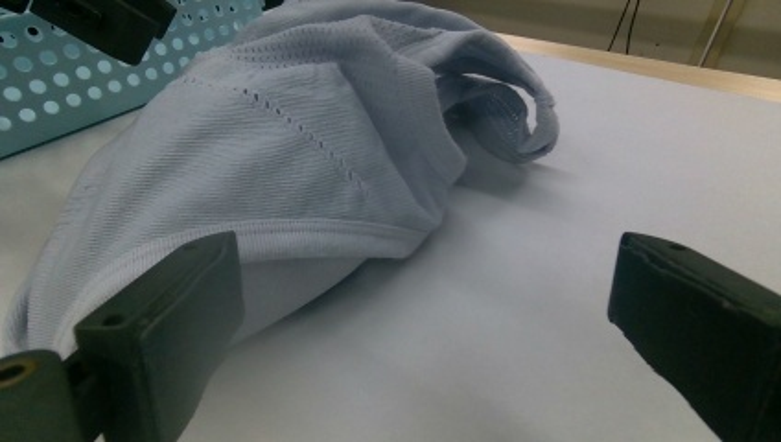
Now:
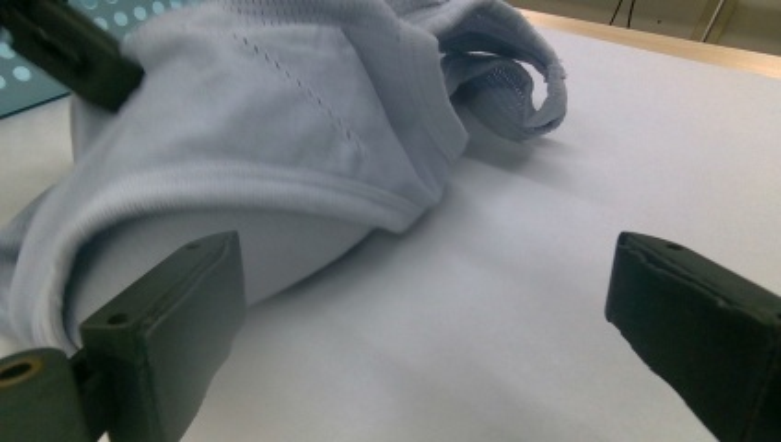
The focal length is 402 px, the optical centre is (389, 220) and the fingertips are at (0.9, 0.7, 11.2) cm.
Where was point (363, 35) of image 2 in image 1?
[361, 70]
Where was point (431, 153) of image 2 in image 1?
[431, 179]
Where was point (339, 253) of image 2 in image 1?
[342, 276]
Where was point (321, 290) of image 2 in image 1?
[325, 314]
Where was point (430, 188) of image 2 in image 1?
[431, 214]
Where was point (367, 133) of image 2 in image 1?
[368, 171]
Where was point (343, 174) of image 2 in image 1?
[347, 215]
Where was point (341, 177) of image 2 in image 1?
[345, 219]
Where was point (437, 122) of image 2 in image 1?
[435, 149]
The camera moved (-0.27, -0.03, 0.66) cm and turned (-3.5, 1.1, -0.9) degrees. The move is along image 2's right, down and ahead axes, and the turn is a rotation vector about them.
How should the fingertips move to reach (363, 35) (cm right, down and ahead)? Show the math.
In image 1: (361, 70)
Lens distortion: small
Without the rotation = (361, 70) rotated by (3.5, -1.1, 0.9) degrees = (355, 41)
Disparity in x = 355 - 363 = -8 px, too small to triangulate
Depth ~ 15.5 cm
Right of the camera = (x - centre x) * depth / focal length = (363 - 389) * 15.5 / 402 = -1.0 cm
Down from the camera = (y - centre y) * depth / focal length = (35 - 220) * 15.5 / 402 = -7.1 cm
Offset = (right, down, depth) - fingertips = (-1.0, -7.1, 15.5) - (0.9, 0.7, 11.2) = (-1.9, -7.8, 4.3) cm
Is that point where the fingertips would close? no
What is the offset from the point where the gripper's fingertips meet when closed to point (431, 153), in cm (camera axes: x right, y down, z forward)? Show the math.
In image 1: (431, 179)
Lens distortion: small
Without the rotation = (431, 179) rotated by (3.5, -1.1, 0.9) degrees = (424, 155)
Disparity in x = 424 - 431 = -7 px, too small to triangulate
Depth ~ 17.9 cm
Right of the camera = (x - centre x) * depth / focal length = (431 - 389) * 17.9 / 402 = 1.9 cm
Down from the camera = (y - centre y) * depth / focal length = (153 - 220) * 17.9 / 402 = -3.0 cm
Offset = (right, down, depth) - fingertips = (1.9, -3.0, 17.9) - (0.9, 0.7, 11.2) = (1.0, -3.7, 6.7) cm
Is that point where the fingertips would close? no
